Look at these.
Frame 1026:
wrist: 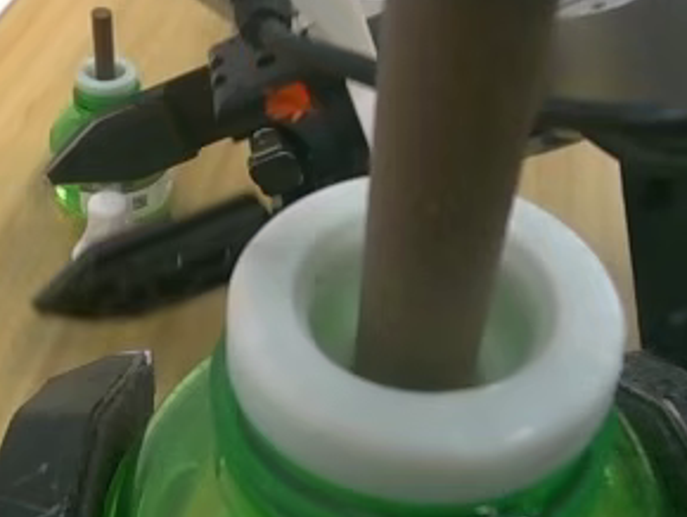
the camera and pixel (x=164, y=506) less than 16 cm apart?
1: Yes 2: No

1

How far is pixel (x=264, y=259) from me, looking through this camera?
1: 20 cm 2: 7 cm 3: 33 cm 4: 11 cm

2

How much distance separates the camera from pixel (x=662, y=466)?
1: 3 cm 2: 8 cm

2

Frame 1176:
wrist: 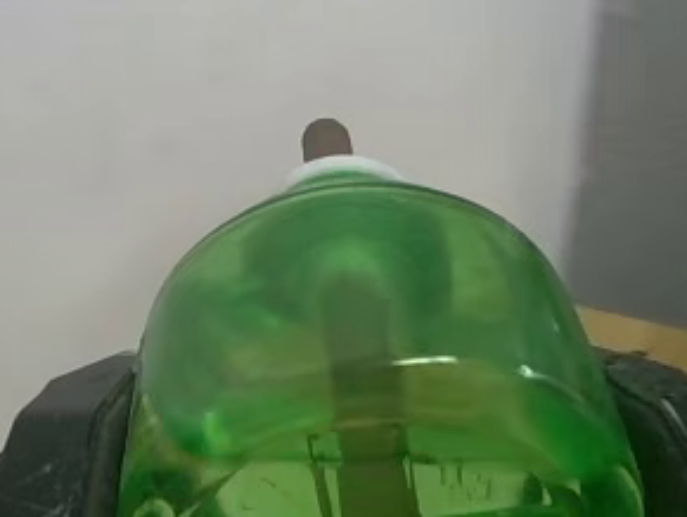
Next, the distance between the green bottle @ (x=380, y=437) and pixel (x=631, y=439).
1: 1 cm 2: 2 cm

2

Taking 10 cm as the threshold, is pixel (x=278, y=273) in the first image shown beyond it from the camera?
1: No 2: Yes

1

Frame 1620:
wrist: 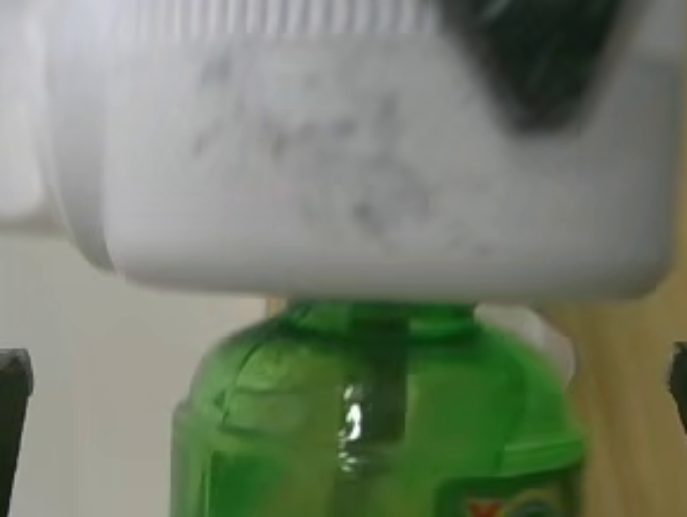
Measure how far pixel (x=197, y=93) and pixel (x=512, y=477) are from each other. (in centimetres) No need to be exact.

4 cm

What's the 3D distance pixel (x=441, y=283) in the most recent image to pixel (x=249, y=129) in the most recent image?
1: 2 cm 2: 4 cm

1

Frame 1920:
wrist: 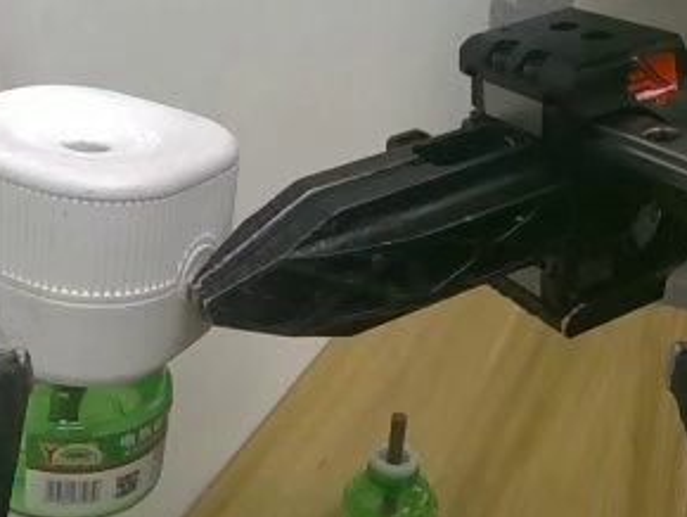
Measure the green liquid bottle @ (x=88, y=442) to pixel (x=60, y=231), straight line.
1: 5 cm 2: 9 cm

1

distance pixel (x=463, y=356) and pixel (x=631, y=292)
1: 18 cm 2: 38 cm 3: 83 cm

2

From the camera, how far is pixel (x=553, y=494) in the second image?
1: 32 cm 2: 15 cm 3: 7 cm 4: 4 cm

3

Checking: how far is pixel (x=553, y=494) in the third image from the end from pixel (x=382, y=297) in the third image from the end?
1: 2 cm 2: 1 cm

1

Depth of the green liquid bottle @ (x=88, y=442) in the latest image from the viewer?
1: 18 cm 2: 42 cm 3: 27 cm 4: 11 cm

1

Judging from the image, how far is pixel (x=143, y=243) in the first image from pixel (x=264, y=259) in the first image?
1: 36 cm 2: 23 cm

2

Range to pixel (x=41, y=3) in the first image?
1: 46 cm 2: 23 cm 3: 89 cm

1

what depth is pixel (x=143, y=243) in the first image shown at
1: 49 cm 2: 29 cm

2

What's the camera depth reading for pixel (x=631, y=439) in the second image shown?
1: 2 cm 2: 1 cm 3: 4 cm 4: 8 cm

4

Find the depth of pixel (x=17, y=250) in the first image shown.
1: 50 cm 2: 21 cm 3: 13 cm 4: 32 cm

4

